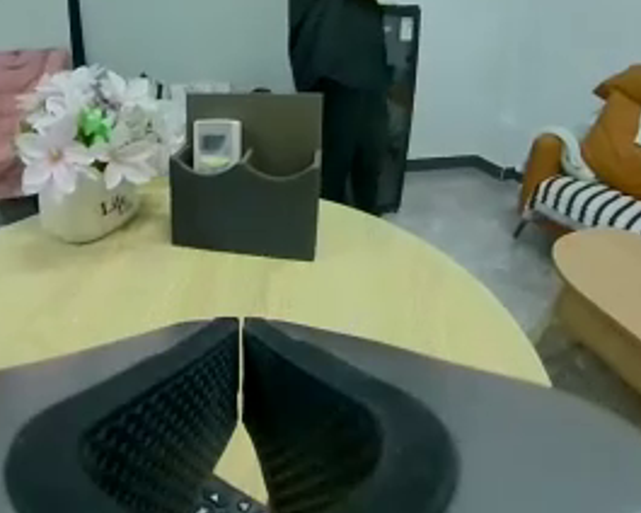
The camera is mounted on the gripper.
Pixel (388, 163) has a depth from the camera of 1.9 meters.
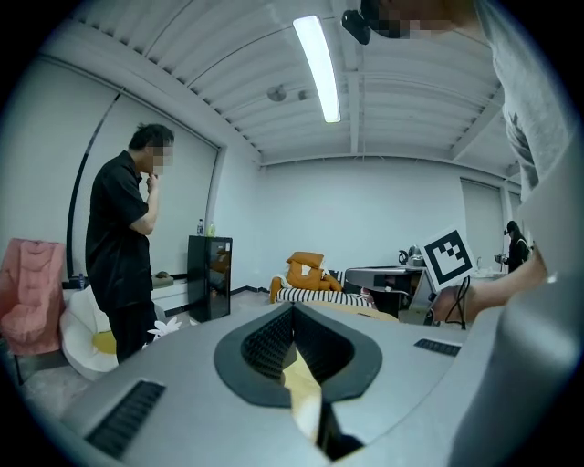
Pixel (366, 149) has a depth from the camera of 2.1 meters.
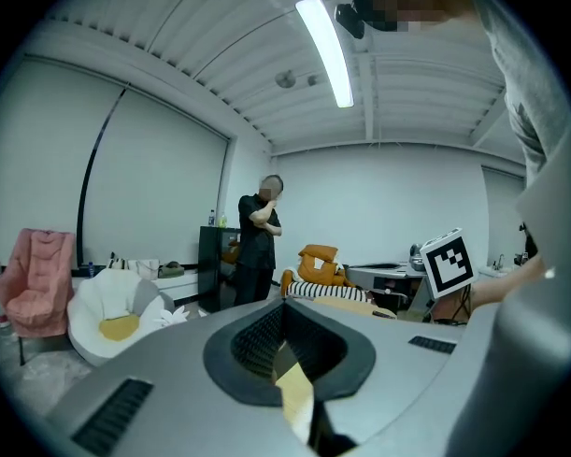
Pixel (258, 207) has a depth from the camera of 1.2 meters.
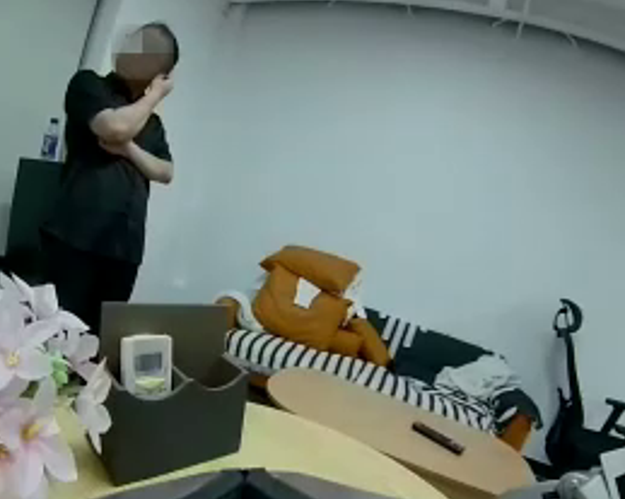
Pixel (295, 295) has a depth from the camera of 2.1 meters.
